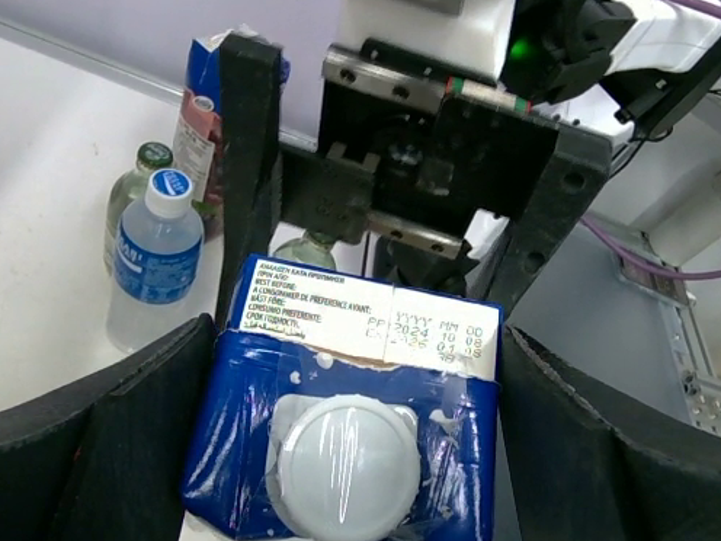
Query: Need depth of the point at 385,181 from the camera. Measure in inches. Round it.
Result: 10 in
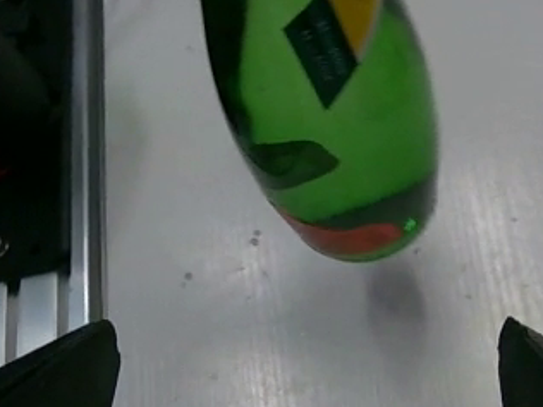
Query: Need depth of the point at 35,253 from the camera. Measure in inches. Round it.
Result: 15 in
